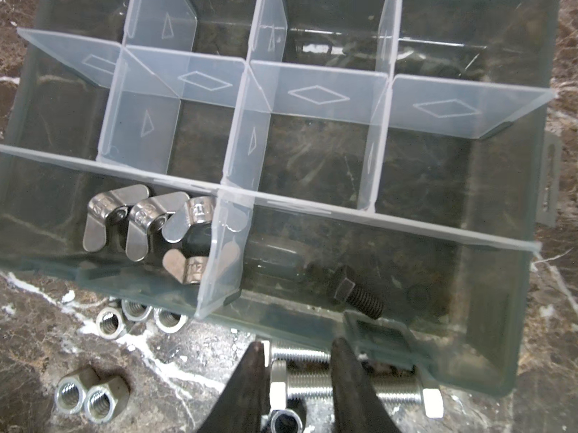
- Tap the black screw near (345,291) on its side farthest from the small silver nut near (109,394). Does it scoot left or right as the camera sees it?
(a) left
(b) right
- (a) left
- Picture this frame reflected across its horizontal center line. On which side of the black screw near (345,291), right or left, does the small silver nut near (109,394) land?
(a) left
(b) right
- (a) left
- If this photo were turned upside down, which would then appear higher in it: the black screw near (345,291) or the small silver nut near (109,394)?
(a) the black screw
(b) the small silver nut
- (b) the small silver nut
